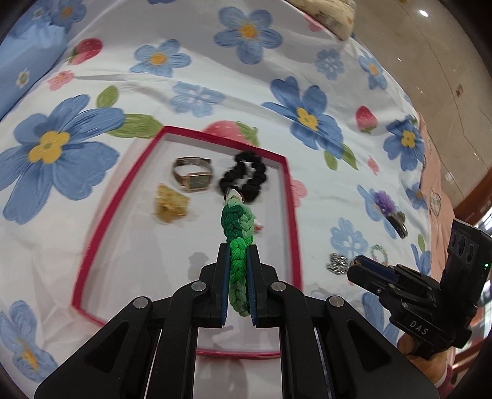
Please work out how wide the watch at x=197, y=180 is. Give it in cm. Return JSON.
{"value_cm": 5.3}

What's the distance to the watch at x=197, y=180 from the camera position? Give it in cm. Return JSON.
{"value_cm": 24.2}

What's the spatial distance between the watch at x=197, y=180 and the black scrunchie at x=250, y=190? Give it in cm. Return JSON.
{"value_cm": 7.1}

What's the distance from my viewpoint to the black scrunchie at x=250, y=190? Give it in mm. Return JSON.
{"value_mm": 253}

